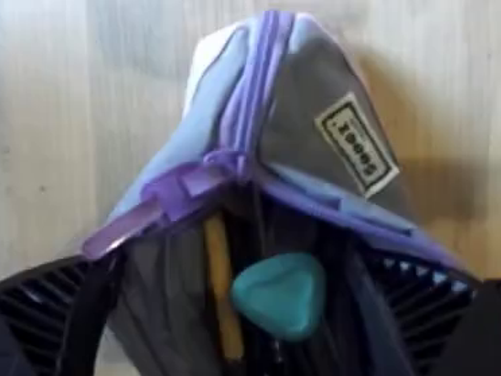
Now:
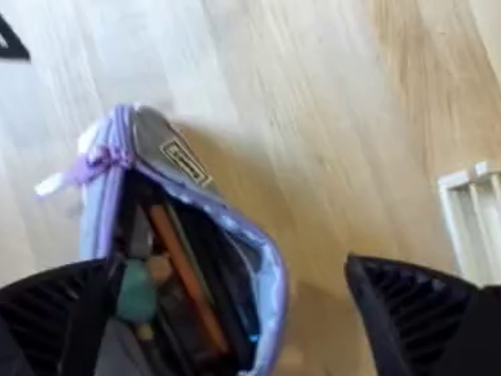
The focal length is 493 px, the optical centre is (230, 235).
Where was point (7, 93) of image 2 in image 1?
out of view
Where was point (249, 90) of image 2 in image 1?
[498, 27]
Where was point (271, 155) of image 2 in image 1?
[493, 147]
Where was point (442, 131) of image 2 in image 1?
out of view
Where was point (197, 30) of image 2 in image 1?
out of view
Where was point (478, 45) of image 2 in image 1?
out of view
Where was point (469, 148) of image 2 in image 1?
out of view
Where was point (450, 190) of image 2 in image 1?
out of view
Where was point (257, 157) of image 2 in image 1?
[470, 143]
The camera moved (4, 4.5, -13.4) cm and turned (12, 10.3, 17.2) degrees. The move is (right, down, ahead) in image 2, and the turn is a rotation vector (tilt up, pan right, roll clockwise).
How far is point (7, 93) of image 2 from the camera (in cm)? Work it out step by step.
Same point in image 1: out of view, so can't triangulate
Depth by eye: about 38.0 cm
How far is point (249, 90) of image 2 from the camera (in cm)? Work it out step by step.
Same point in image 1: (498, 27)
Lens distortion: small
With the camera's turn undone = (498, 27) rotated by (-12, -10.3, -17.2) degrees = (331, 101)
Disparity in x = 331 - 249 = 82 px
Pixels from centre = 331 - 230 = 101 px
Depth = (focal length * move right - pixels from centre * move ahead) / disparity = (493 * 4 - 101 * (-13.4)) / 82 = (1972 - (-1353.4)) / 82 = 3325.4 / 82 = 40.6 cm
